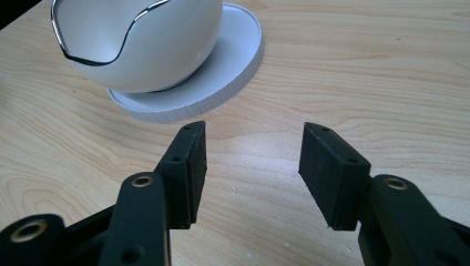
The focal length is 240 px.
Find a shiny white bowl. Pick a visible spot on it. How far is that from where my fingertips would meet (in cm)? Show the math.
Where the fingertips would meet: pixel (253, 146), depth ≈ 11.2 cm
Shiny white bowl: pixel (138, 43), depth ≈ 15.0 cm
Forward = object depth − fingertip depth = 15.0 − 11.2 = 3.8 cm
Right of the fingertips ≈ -6.9 cm
Down from the fingertips ≈ -6.2 cm
Distance = √(forward² + right² + down²) = √(3.8² + (-6.9)² + (-6.2)²) = 10.0 cm
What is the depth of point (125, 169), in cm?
19.6
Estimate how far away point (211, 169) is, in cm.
17.7
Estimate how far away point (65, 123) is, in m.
0.249
